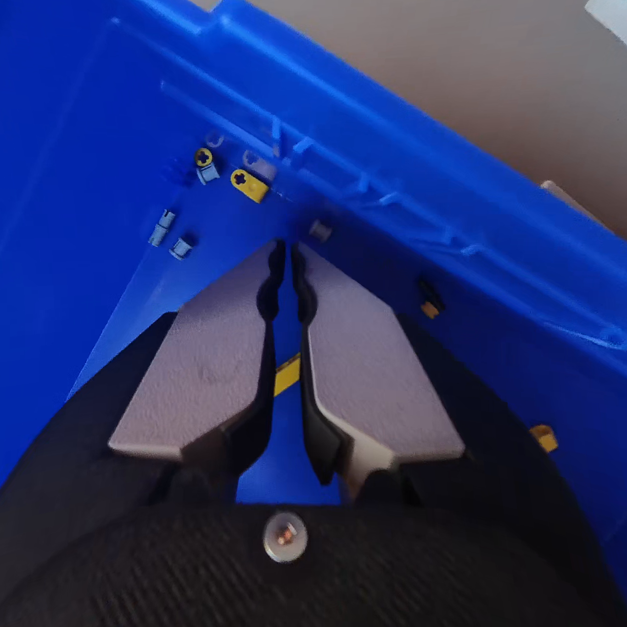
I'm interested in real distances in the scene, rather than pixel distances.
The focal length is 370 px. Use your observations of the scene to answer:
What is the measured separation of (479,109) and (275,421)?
0.538 feet

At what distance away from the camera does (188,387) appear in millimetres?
76

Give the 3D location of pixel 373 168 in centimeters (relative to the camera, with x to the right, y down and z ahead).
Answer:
(1.2, -3.1, 7.6)

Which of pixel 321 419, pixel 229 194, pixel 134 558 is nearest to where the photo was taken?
pixel 134 558

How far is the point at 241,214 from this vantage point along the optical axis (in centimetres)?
15.3

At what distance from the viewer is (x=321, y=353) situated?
0.085 metres

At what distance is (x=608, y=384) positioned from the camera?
18.3 cm

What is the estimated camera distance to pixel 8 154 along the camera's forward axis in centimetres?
6.8

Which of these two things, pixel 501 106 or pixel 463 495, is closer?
pixel 463 495

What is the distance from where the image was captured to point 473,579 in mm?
51

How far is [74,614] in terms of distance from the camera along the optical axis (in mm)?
45

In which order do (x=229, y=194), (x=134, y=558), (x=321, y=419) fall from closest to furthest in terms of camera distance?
(x=134, y=558)
(x=321, y=419)
(x=229, y=194)

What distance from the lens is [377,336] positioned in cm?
9.1

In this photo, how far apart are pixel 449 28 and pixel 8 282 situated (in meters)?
0.181

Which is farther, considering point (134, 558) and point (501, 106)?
point (501, 106)

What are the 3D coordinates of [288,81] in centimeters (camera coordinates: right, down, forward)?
(-0.4, -3.9, 5.9)

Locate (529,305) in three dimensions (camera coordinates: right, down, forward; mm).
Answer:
(63, -3, 113)

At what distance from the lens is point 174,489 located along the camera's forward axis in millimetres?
60

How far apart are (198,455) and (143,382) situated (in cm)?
2.1

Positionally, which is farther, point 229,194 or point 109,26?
point 229,194

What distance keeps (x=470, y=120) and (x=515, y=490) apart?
146 mm

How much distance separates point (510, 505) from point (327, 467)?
33mm

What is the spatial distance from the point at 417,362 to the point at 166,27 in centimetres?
8.4
